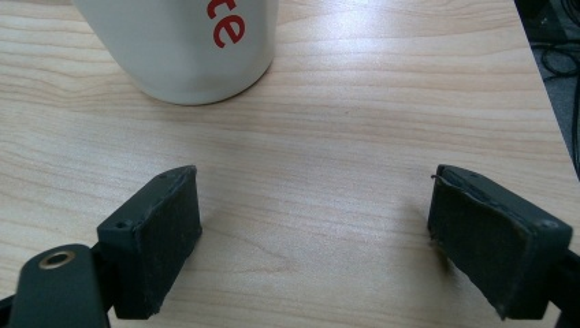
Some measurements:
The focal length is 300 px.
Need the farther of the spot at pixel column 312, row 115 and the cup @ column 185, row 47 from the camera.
the spot at pixel column 312, row 115
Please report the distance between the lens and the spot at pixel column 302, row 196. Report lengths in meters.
0.109 meters
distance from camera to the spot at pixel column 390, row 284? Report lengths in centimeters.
9.4 centimeters
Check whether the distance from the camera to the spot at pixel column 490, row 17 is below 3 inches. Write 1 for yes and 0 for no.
0
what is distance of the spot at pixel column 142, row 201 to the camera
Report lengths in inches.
2.6 inches
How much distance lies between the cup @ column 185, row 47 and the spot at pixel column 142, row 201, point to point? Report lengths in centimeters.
5.8 centimeters
